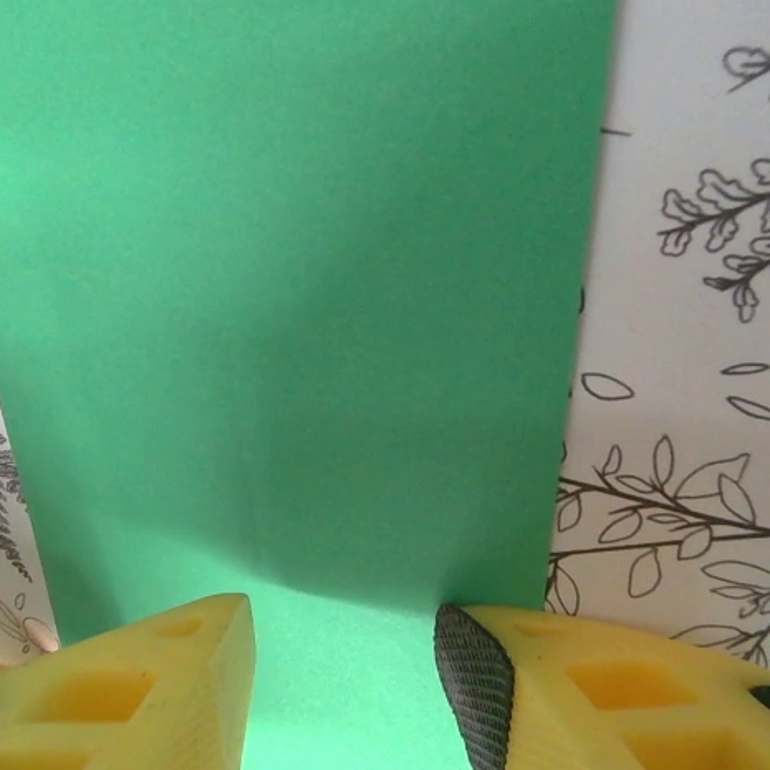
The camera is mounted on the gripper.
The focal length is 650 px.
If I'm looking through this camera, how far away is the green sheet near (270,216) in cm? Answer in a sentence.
It's about 7.6cm away.
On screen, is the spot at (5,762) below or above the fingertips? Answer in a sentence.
In the image, the spot at (5,762) is below the fingertips.
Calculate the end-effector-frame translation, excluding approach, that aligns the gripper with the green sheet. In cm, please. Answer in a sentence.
Go 1.1cm to the left and 5.6cm up.
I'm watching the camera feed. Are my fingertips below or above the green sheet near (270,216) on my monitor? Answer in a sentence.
In the picture, the fingertips are below the green sheet near (270,216).
